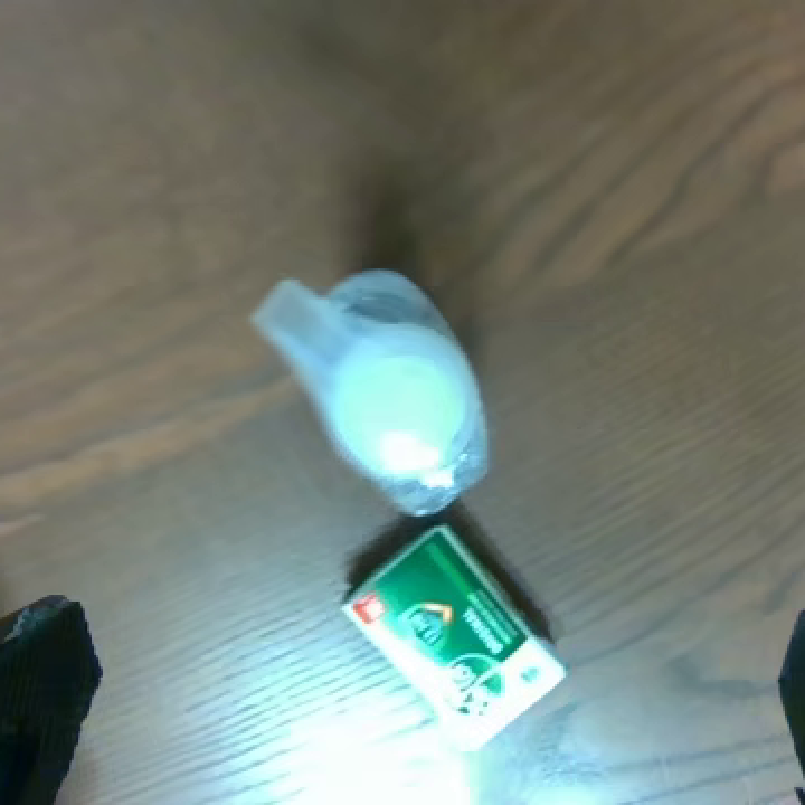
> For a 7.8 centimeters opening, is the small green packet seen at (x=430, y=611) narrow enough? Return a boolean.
true
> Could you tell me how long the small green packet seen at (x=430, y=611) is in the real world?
8.5 centimeters
